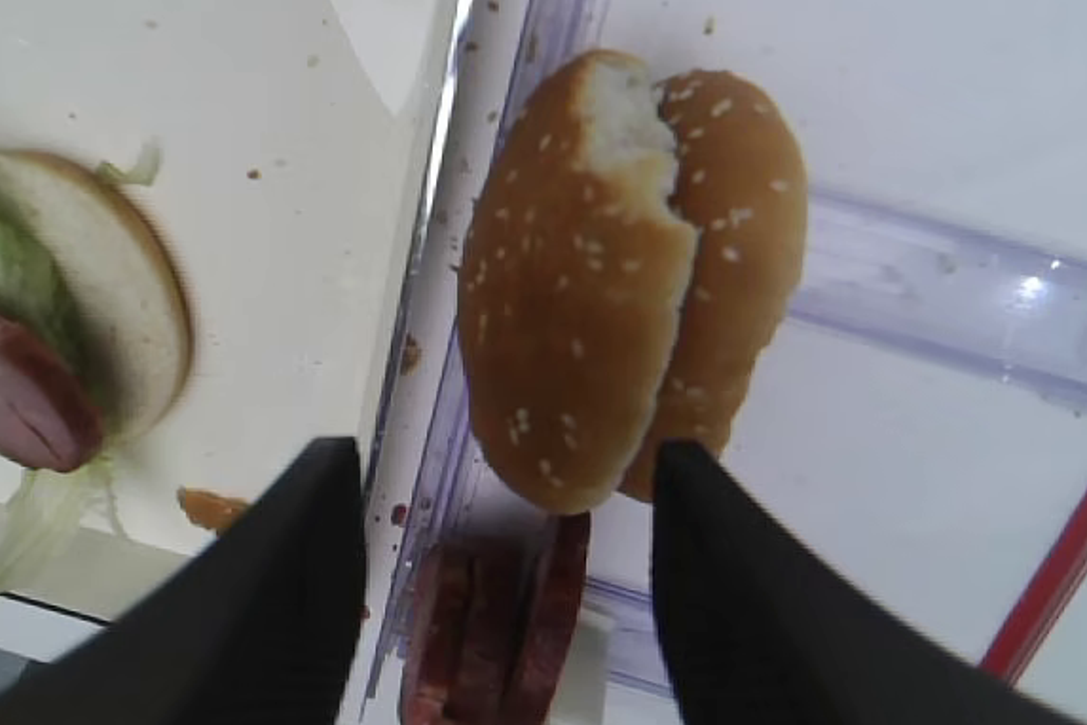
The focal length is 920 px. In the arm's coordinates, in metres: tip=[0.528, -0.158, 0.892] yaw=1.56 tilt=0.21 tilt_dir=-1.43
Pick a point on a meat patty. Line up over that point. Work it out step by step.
Meat patty: pixel (552, 608)
Where the gripper would land: (541, 405)
Offset right in the picture: about -0.003 m
Offset up in the picture: about -0.087 m
Picture right, in the arm's axes = (cos(yaw), sin(yaw)) = (cos(1.56), sin(1.56)) = (0.011, 1.000)
Picture up, in the arm's axes = (-sin(yaw), cos(yaw)) = (-1.000, 0.011)
Move = offset right * picture right + offset up * picture up = -0.003 * (0.011, 1.000) + (-0.087) * (-1.000, 0.011) = (0.087, -0.004) m
Target = tip + move = (0.528, -0.158) + (0.087, -0.004) = (0.615, -0.162) m
Distance to move = sqrt(0.087^2 + (-0.004)^2) = 0.087 m
Lined up already (within 0.02 m)? 0.087 >= 0.02, so no
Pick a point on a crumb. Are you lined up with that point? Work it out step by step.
Crumb: pixel (410, 361)
Where the gripper would land: (541, 405)
Offset right in the picture: about -0.050 m
Offset up in the picture: about -0.051 m, after correcting for the viewing angle (in raw pixels, the point is above the landing spot)
Picture right, in the arm's axes = (cos(yaw), sin(yaw)) = (cos(1.56), sin(1.56)) = (0.011, 1.000)
Picture up, in the arm's axes = (-sin(yaw), cos(yaw)) = (-1.000, 0.011)
Move = offset right * picture right + offset up * picture up = -0.050 * (0.011, 1.000) + (-0.051) * (-1.000, 0.011) = (0.050, -0.051) m
Target = tip + move = (0.528, -0.158) + (0.050, -0.051) = (0.578, -0.209) m
Distance to move = sqrt(0.050^2 + (-0.051)^2) = 0.071 m
Lined up (within 0.02 m)? 0.071 >= 0.02, so no
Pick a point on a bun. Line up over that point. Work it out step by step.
Bun: pixel (577, 255)
Where the gripper would land: (541, 405)
Offset right in the picture: about 0.004 m
Offset up in the picture: about 0.022 m
Picture right, in the arm's axes = (cos(yaw), sin(yaw)) = (cos(1.56), sin(1.56)) = (0.011, 1.000)
Picture up, in the arm's axes = (-sin(yaw), cos(yaw)) = (-1.000, 0.011)
Move = offset right * picture right + offset up * picture up = 0.004 * (0.011, 1.000) + 0.022 * (-1.000, 0.011) = (-0.022, 0.004) m
Target = tip + move = (0.528, -0.158) + (-0.022, 0.004) = (0.506, -0.154) m
Distance to move = sqrt((-0.022)^2 + 0.004^2) = 0.022 m
Lined up already (within 0.02 m)? 0.022 >= 0.02, so no
